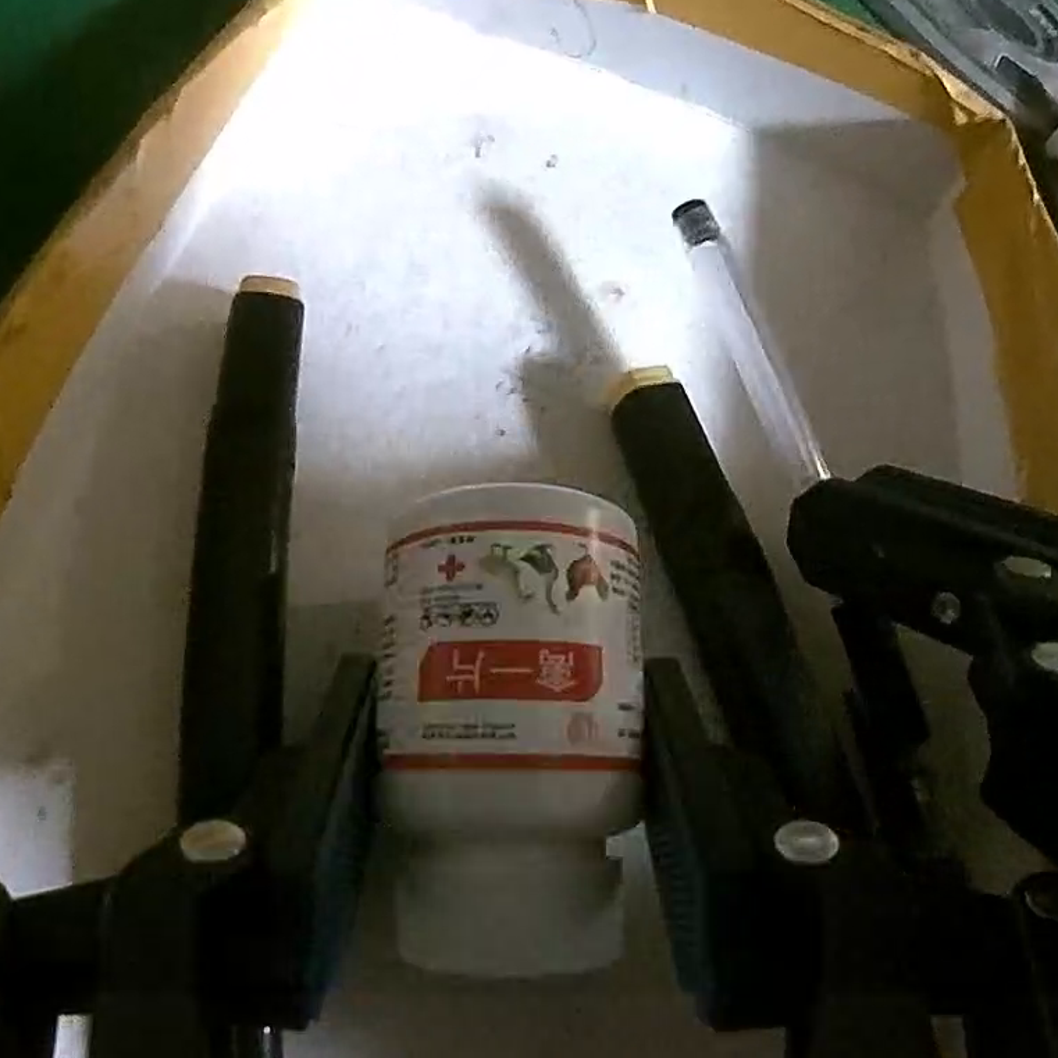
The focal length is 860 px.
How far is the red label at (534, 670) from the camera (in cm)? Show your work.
Physical size: about 2.2 cm
Edges: (419, 669), (602, 671)
Size in pixels = sqrt((602 - 419)^2 + (671 - 669)^2) = 183 px
Depth = focal length * physical size / size in pixels = 860 * 2.2 / 183 = 10.3 cm
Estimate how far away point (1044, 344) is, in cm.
16.9
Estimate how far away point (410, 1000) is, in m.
0.108
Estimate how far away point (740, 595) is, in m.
0.138
